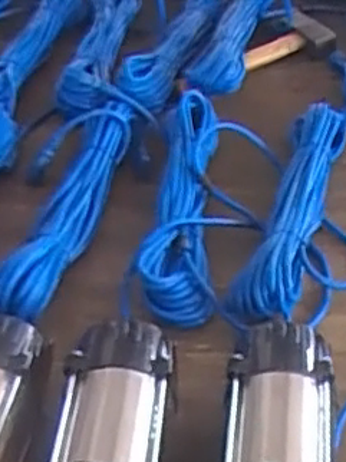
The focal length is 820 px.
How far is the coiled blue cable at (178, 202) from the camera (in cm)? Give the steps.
Edges: (188, 90), (182, 328)
Physical span ≈ 26.6 cm
Span in pixels = √((188 - 182)² + (328 - 90)²) = 238 px
Distance = focal length · physical span / span in pixels = 820 · 26.6 / 238 = 91.6 cm
